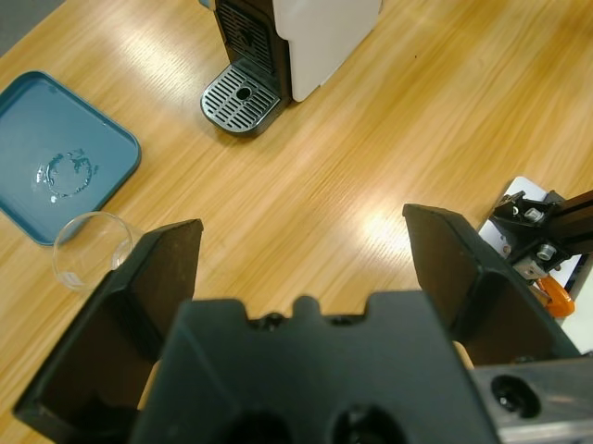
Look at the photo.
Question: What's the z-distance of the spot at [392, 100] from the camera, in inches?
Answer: Roughly 14in

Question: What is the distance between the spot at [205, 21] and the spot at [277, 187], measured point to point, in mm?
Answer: Roughly 279mm

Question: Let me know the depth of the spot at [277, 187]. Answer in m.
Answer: Roughly 0.34m

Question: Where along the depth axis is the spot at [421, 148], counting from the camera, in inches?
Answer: Roughly 14in

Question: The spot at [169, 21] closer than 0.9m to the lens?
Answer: Yep

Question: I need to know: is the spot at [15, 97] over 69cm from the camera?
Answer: Nope

